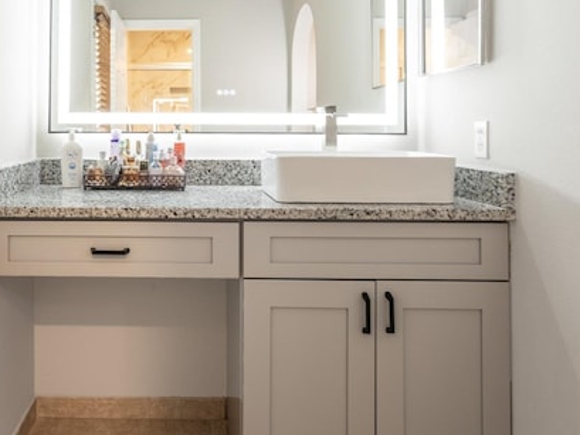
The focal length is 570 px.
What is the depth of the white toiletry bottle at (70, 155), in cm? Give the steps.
Edge pixels: (72, 129), (72, 188)
Physical size ≈ 20.6 cm
Size in pixels = 188 - 129 = 59 px
Distance = focal length * physical size / size in pixels = 570 * 20.6 / 59 = 199.0 cm
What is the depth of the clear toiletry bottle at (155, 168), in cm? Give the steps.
Edge pixels: (155, 143), (154, 187)
Physical size ≈ 15.2 cm
Size in pixels = sqrt((155 - 154)^2 + (187 - 143)^2) = 44 px
Distance = focal length * physical size / size in pixels = 570 * 15.2 / 44 = 196.9 cm
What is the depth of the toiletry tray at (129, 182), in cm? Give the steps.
Edge pixels: (84, 181), (186, 183)
Physical size ≈ 35.1 cm
Size in pixels = sqrt((186 - 84)^2 + (183 - 181)^2) = 102 px
Distance = focal length * physical size / size in pixels = 570 * 35.1 / 102 = 196.1 cm
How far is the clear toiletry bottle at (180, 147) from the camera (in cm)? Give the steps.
Edge pixels: (179, 126), (179, 167)
Physical size ≈ 14.8 cm
Size in pixels = 167 - 126 = 41 px
Distance = focal length * physical size / size in pixels = 570 * 14.8 / 41 = 205.8 cm
